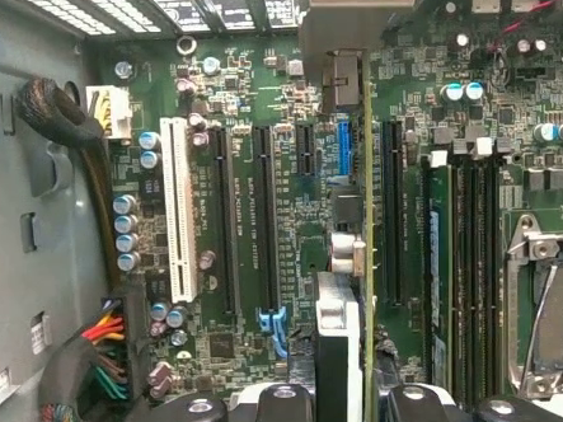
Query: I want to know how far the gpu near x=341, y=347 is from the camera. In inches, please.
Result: 4.9
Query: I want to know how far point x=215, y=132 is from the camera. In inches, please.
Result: 9.2
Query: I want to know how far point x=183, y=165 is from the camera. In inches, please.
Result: 9.3
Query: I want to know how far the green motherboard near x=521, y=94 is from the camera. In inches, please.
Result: 9.2
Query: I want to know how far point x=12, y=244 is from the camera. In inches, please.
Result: 7.1
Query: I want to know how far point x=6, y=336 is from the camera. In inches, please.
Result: 6.9
